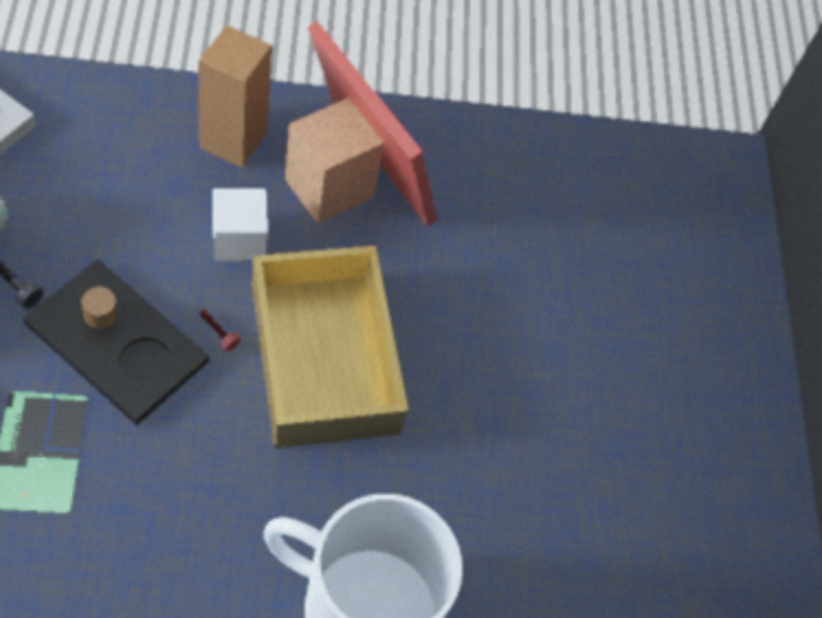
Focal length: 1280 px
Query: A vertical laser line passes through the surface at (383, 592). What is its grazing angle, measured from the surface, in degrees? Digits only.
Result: 90
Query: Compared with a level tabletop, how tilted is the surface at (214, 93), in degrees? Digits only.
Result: 90
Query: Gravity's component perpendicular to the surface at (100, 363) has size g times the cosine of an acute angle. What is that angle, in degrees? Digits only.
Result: 1
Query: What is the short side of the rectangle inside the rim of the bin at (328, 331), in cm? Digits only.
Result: 8.0
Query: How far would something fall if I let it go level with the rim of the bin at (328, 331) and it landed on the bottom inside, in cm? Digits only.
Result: 3.4
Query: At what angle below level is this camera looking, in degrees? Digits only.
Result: 59
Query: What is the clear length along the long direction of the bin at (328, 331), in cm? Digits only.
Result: 12.4
